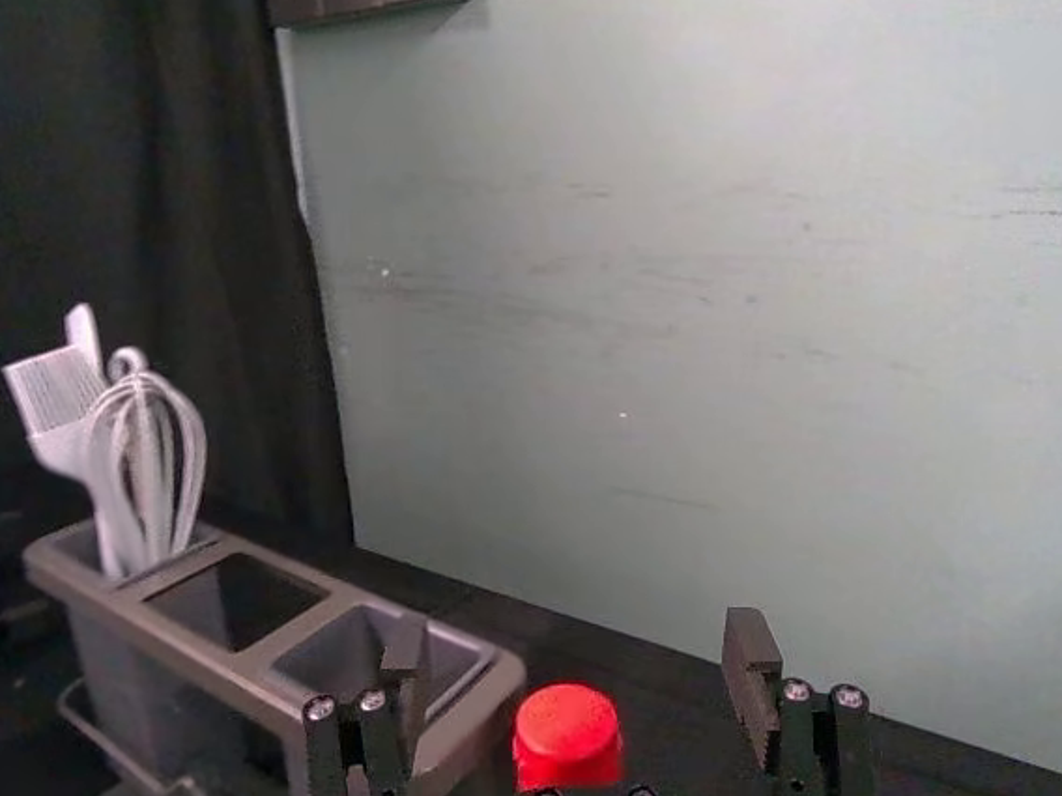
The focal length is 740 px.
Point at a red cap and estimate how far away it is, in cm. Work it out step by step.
Position in the image: (565, 737)
Opposite edges: (515, 739), (618, 732)
Apparent span = √((618 - 515)² + (739 - 732)²) = 103 px
Real span ≈ 2.8 cm
Distance = focal length × real span / apparent span = 740 × 2.8 / 103 = 20.1 cm
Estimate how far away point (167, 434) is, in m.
0.33
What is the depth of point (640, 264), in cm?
74.8
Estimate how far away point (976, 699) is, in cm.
70.3
